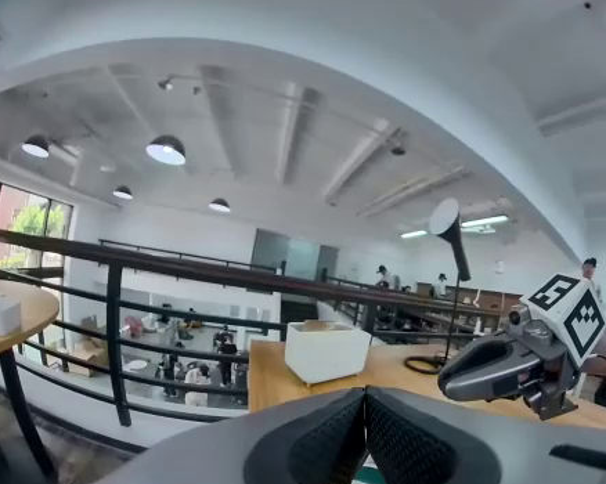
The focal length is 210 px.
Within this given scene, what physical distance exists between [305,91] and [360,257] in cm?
489.0

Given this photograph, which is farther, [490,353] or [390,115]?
[390,115]

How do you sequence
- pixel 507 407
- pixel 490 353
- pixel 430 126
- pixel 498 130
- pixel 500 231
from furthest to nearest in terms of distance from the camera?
1. pixel 500 231
2. pixel 498 130
3. pixel 430 126
4. pixel 507 407
5. pixel 490 353

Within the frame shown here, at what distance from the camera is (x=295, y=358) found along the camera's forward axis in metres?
0.470

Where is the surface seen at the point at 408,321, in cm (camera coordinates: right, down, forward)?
(163.3, 123.1, 282.0)

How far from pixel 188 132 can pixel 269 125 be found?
6.213 feet

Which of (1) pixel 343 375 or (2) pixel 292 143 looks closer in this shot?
(1) pixel 343 375

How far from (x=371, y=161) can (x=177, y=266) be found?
14.481 ft

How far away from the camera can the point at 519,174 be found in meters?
1.329

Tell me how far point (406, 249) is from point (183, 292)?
7.184 metres

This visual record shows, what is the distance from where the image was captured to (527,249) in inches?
125.53

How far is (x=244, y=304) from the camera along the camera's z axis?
6.073 metres

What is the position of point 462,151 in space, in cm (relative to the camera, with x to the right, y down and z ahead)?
(112.7, -74.5, 125.1)

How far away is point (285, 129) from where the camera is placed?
4094 mm

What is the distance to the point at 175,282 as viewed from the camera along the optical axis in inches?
231.94

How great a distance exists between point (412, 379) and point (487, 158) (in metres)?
1.738

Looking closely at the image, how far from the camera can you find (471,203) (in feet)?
13.546

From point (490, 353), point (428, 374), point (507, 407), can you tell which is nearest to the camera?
point (490, 353)

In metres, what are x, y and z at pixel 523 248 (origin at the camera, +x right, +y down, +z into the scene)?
(5.185, -0.126, 3.308)

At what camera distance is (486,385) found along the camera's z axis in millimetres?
119

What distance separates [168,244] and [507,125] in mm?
7546

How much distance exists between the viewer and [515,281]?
328.8 cm

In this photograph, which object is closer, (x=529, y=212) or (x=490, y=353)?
(x=490, y=353)
